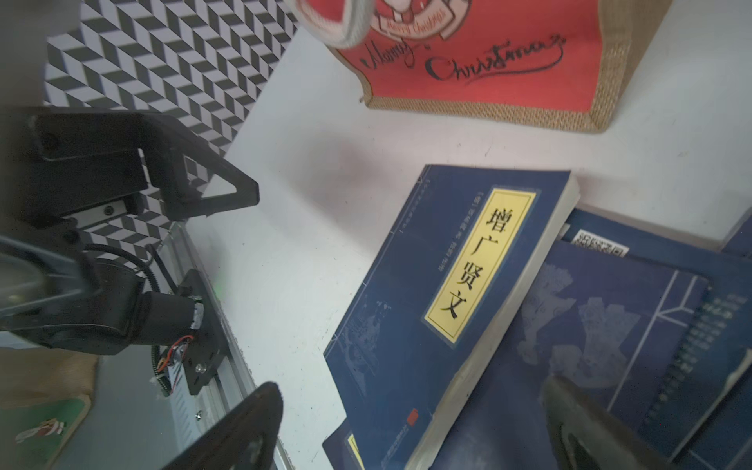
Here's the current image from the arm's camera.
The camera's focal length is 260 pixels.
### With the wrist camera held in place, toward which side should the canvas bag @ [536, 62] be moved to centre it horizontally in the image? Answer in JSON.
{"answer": "left"}

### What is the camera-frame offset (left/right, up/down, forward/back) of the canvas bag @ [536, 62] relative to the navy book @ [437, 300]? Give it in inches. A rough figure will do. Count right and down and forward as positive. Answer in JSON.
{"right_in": 3, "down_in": -6, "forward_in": 0}

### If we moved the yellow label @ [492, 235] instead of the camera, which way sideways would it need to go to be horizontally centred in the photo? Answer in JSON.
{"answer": "left"}

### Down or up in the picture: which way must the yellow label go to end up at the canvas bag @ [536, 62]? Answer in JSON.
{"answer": "up"}

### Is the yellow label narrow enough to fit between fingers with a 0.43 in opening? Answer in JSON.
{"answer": false}

